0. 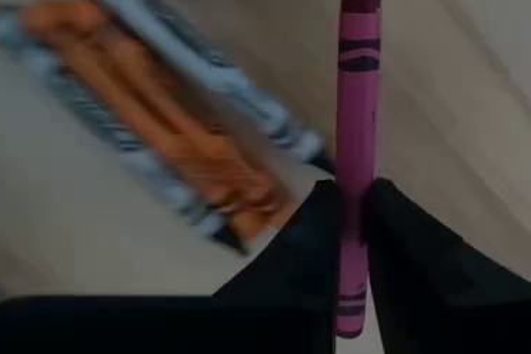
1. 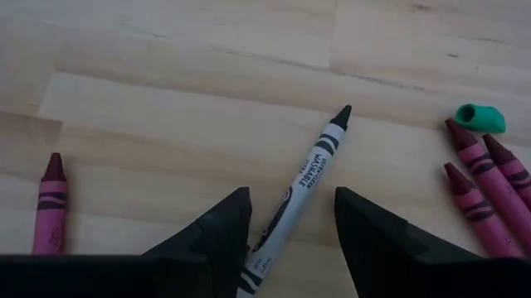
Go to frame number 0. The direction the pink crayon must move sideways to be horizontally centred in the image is left.
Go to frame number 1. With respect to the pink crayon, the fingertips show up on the right side of the frame.
